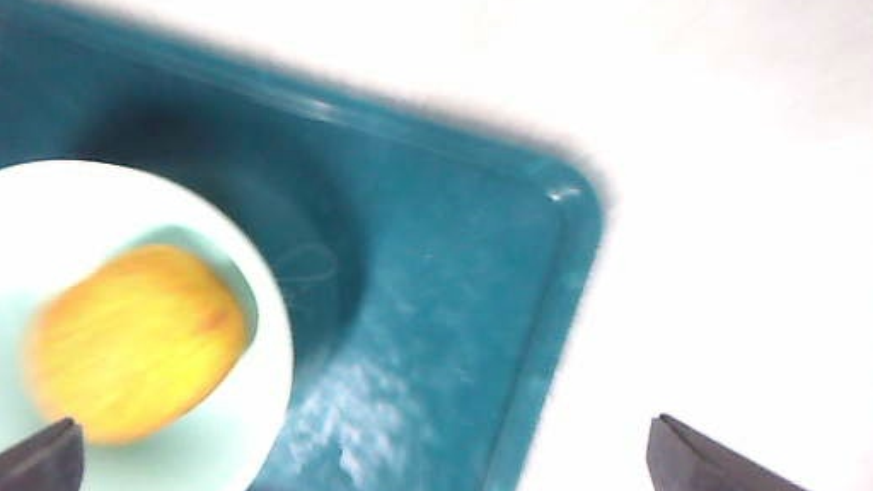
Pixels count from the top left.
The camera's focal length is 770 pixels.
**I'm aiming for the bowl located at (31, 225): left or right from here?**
Left!

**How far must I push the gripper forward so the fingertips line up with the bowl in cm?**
12.9 centimetres more.

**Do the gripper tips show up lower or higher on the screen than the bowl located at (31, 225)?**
The gripper tips are lower in the image.

